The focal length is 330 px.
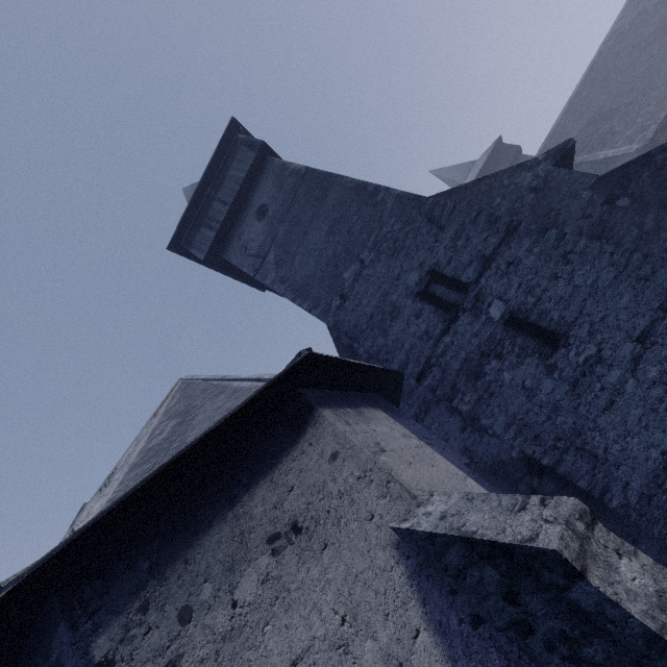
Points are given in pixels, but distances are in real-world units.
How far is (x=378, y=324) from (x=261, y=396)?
3.36m

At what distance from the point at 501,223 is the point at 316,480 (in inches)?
208

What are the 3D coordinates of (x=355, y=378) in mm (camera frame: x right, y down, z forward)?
(409, 827, 6082)

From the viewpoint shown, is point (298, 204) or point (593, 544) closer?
point (593, 544)

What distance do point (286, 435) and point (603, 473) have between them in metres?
4.43

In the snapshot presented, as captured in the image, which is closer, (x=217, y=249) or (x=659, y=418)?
(x=659, y=418)

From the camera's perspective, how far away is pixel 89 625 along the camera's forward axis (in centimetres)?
326

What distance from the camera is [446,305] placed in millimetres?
6211

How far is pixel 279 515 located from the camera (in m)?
3.77

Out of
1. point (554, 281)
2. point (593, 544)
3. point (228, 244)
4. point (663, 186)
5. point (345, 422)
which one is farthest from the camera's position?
point (228, 244)

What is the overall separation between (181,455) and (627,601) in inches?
158

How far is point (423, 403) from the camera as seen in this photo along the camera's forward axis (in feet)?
28.2

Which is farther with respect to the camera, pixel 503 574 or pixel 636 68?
pixel 636 68

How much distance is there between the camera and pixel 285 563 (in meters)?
3.45

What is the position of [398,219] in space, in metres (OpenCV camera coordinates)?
(1.38, -2.42, 7.09)

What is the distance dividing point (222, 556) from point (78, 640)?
1.43 m

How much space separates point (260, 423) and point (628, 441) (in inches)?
199

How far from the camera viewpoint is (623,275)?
16.1ft

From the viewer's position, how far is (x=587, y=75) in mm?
22156

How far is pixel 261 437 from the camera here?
446cm

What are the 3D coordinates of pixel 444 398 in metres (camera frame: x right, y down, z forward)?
(1.97, 1.16, 5.93)

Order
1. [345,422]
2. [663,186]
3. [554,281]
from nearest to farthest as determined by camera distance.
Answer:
[345,422] < [554,281] < [663,186]

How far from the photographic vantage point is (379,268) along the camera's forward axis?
711 centimetres
